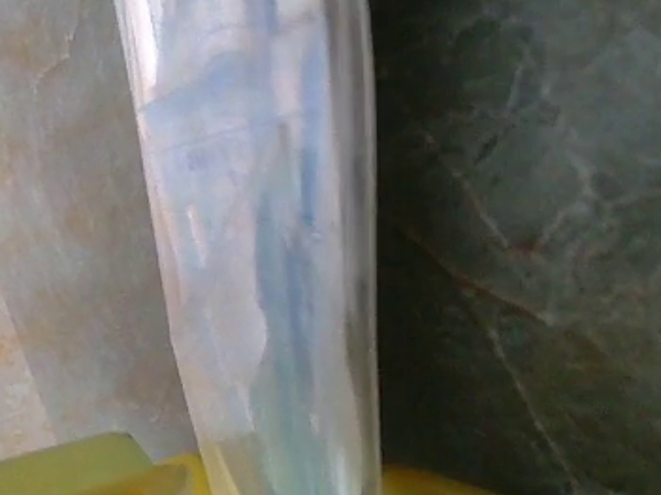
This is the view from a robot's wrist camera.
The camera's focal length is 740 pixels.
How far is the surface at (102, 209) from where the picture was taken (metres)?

about 0.20 m

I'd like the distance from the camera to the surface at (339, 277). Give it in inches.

about 4 in

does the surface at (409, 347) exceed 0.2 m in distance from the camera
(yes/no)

no

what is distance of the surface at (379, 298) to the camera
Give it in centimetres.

about 10 cm

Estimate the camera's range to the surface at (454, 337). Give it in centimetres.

about 8 cm

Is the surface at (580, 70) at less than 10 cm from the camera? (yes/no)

yes

